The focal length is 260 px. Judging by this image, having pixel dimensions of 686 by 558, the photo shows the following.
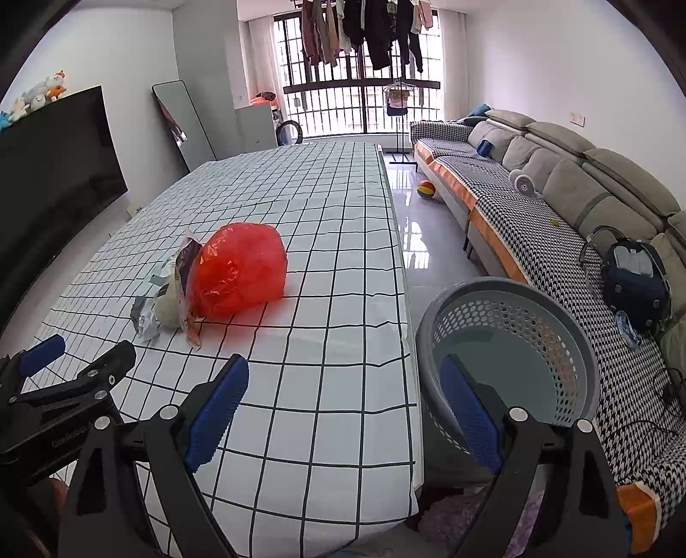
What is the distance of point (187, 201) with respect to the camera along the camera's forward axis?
642 mm

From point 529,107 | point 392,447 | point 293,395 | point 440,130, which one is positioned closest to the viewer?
point 392,447

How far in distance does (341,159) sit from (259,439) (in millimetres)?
771

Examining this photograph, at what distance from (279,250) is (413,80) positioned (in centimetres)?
409.5

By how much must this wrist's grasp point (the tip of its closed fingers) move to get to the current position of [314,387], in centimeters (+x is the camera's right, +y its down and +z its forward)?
(-2.7, 4.8, 9.5)

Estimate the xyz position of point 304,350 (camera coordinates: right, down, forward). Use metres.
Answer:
(-0.040, 0.057, 0.254)

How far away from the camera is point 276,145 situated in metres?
2.102

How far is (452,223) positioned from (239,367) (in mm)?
2046

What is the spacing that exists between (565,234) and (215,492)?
1.435 m

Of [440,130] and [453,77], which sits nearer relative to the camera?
[440,130]

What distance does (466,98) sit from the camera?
2.669 metres

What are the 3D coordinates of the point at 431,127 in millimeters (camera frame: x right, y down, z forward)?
(913, -1739, 2272)

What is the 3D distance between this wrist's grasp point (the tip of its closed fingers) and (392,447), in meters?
0.098

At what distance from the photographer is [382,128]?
341.9cm

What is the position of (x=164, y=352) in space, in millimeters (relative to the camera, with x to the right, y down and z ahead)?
(-217, 72, 259)

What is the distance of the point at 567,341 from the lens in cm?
27.9

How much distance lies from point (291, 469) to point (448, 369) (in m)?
0.150

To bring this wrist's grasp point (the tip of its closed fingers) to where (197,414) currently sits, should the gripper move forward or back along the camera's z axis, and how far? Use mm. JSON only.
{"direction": "back", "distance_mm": 61}

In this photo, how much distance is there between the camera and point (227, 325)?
285 mm

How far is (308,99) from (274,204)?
3.788m

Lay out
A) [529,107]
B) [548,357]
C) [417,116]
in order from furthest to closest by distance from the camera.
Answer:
[417,116] > [529,107] > [548,357]

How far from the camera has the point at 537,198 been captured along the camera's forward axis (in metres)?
1.183

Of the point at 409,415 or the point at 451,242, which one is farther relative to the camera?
the point at 451,242

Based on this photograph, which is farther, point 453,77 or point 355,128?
point 355,128

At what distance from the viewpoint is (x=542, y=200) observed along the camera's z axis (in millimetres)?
1177

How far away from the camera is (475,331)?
15.66 inches

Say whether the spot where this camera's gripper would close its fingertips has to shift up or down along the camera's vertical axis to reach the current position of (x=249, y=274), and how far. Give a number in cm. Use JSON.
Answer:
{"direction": "up", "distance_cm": 5.4}
